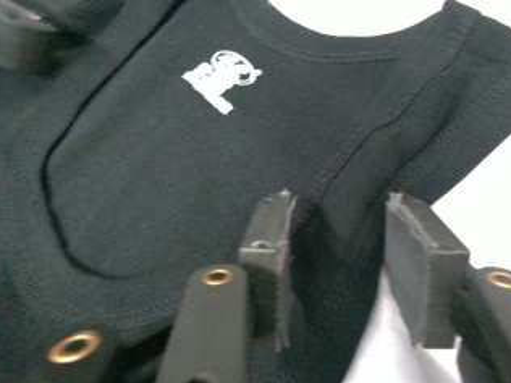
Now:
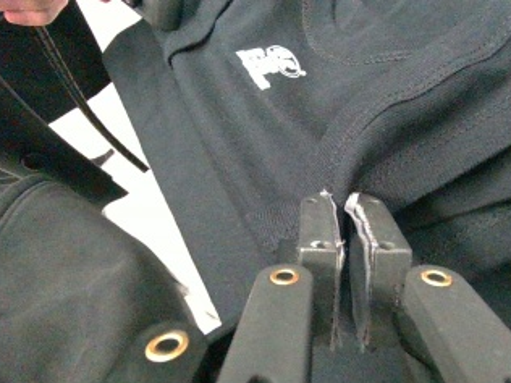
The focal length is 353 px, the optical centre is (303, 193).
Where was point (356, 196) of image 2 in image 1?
moved
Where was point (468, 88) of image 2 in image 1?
moved
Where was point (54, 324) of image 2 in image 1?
out of view
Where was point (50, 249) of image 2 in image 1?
out of view
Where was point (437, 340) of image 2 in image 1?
on the gripper
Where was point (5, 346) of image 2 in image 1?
out of view
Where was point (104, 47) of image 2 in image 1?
out of view
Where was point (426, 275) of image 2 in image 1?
on the gripper
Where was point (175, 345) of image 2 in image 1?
on the gripper
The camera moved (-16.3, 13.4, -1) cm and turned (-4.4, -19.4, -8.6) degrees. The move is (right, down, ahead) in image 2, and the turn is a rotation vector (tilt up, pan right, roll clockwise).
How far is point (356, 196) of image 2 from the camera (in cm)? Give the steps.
In image 1: it moved, so can't triangulate
Depth ≈ 9.8 cm
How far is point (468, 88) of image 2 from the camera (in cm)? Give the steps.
In image 1: it moved, so can't triangulate
Depth ≈ 9.0 cm
